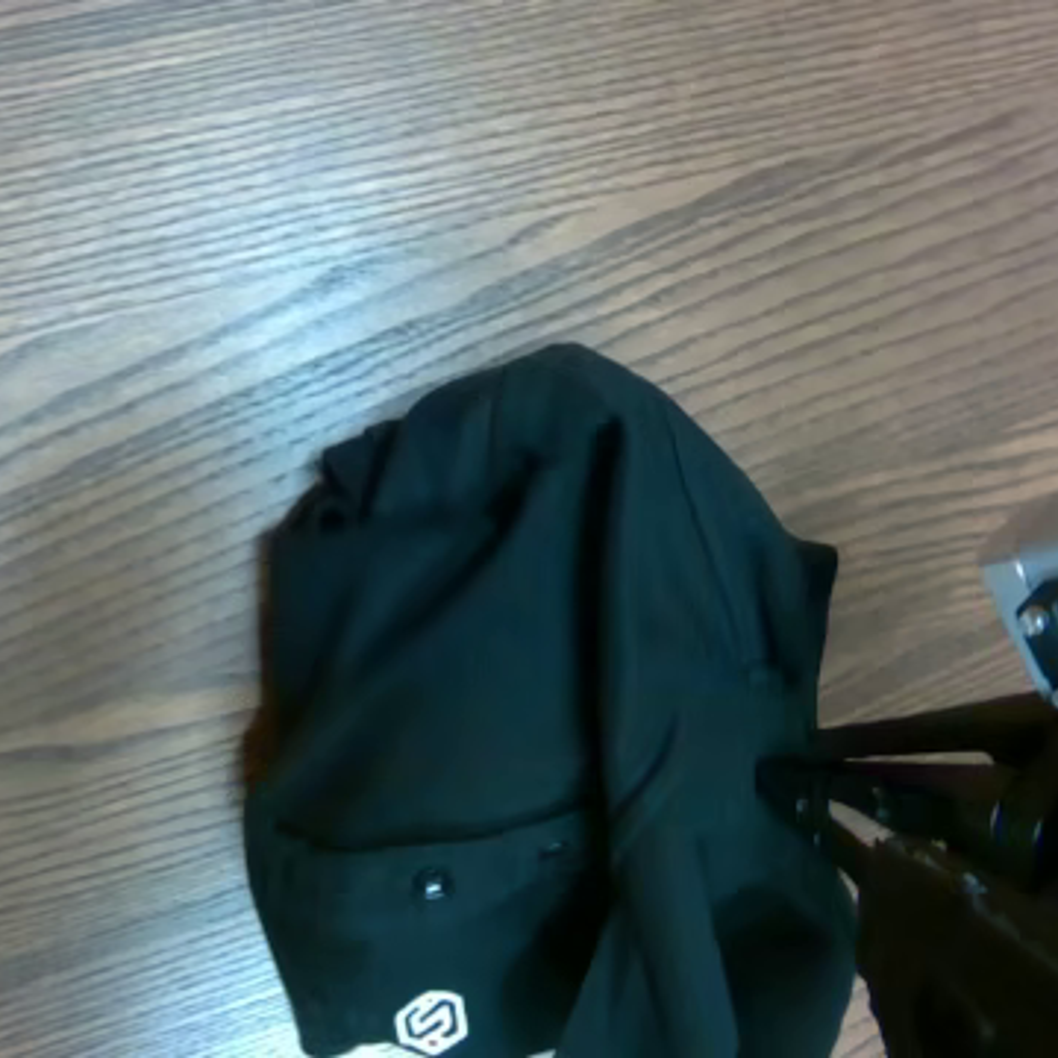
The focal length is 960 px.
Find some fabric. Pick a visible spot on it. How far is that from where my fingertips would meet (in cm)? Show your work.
Where the fingertips would meet: at (402, 869), depth ~ 9.5 cm
Fabric: at (548, 589), depth ~ 27.5 cm
Ahead = object depth - fingertip depth = 27.5 - 9.5 = 18.0 cm
Right of the fingertips ~ 4.0 cm
Down from the fingertips ~ -1.7 cm
Distance = sqrt(ahead**2 + right**2 + down**2) = sqrt(18.0**2 + 4.0**2 + (-1.7)**2) = 18.5 cm
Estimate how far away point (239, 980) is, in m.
0.328
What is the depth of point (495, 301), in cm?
33.1
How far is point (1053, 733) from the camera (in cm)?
24.3
